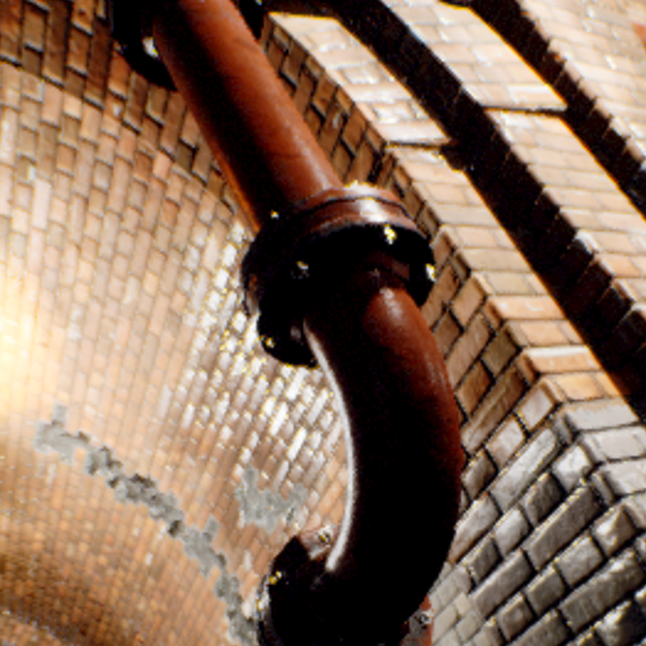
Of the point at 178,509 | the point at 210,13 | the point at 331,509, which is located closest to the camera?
the point at 210,13

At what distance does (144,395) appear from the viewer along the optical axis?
5.05m

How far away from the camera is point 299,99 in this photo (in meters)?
2.77

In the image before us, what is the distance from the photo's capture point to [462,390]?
221 centimetres

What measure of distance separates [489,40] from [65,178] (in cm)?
238

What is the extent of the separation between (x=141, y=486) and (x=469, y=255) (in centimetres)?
392

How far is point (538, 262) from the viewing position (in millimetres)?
2355

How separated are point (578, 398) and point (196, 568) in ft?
13.6

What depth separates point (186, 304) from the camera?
452 centimetres

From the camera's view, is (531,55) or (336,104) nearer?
(336,104)

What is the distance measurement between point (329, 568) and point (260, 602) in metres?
0.22

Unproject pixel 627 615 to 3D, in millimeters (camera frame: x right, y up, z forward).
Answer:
(712, -680, 1698)

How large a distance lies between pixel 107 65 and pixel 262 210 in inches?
69.4

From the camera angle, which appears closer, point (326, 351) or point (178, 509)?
point (326, 351)

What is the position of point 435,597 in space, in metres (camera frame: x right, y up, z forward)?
(0.51, -1.25, 3.38)

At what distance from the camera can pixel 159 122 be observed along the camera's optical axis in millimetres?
3210

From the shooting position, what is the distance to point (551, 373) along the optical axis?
1.98 meters

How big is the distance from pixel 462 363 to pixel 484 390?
0.12m

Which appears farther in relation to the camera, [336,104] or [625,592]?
[336,104]

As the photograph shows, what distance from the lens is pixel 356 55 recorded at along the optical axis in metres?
2.78

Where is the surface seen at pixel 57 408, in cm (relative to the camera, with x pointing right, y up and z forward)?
(-176, -61, 540)

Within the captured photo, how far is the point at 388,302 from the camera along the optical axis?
1.48 m

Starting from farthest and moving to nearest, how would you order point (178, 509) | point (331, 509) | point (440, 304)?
point (178, 509)
point (331, 509)
point (440, 304)
